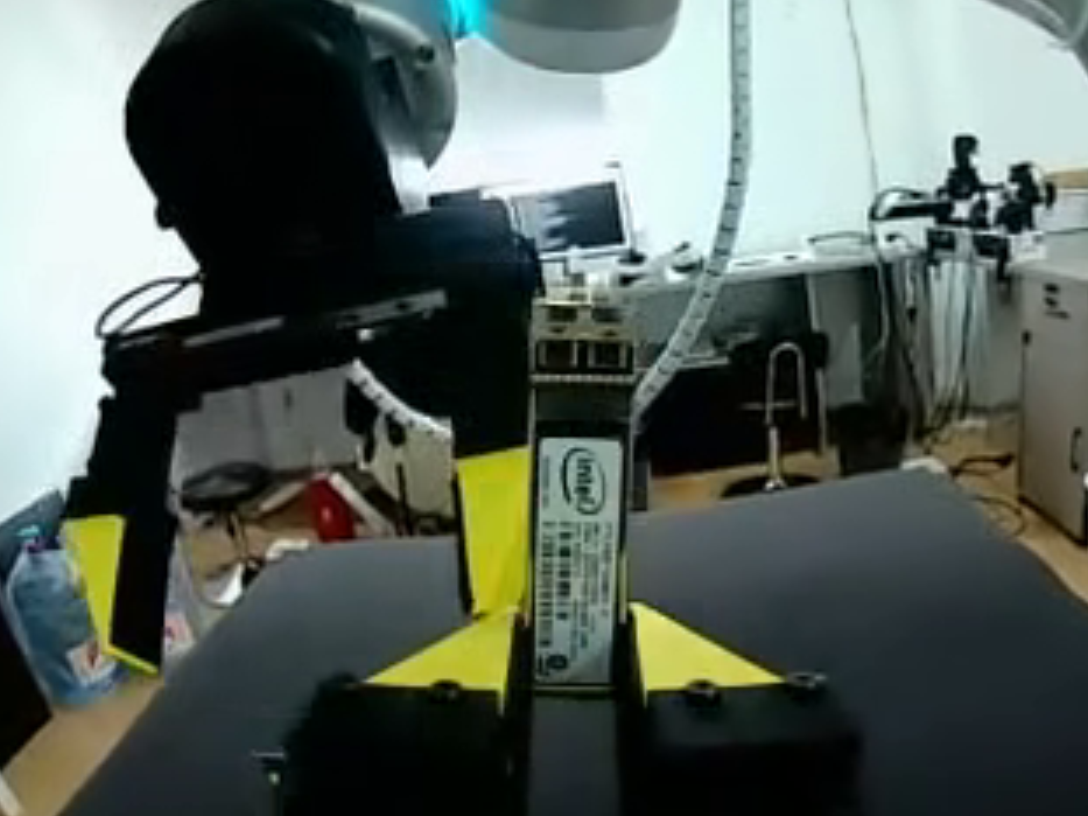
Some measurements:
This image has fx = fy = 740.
Lengthwise, the module comes in at around six centimetres.
The z-distance from the camera to the module is ten centimetres.
